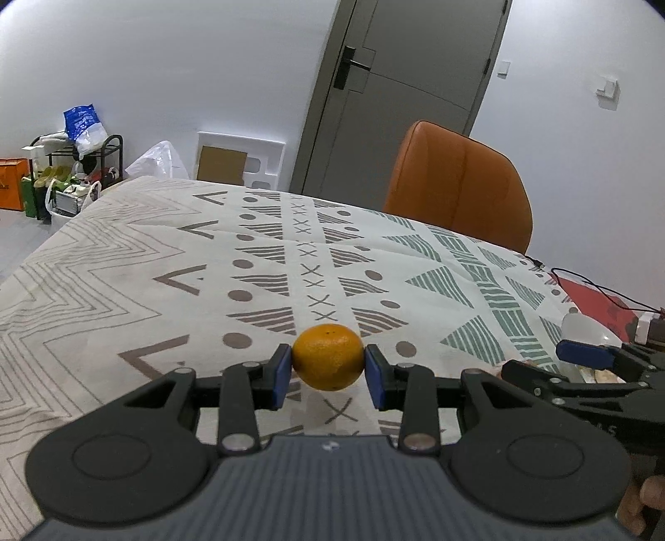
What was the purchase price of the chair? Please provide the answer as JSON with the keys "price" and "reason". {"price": null, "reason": "The purchase price of the chair cannot be determined from the photo."}
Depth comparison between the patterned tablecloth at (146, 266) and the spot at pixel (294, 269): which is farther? the spot at pixel (294, 269)
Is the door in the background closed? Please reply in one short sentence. Yes, the door is closed.
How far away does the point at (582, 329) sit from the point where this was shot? 285 mm
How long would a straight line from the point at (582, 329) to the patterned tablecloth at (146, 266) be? 476 mm
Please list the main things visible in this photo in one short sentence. The photo shows a round orange fruit, a gripper, a patterned tablecloth, a chair, a door and a cart holding assorted items.
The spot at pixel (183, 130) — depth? 1338 mm
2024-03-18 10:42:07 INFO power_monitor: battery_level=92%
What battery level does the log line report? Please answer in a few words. 92%
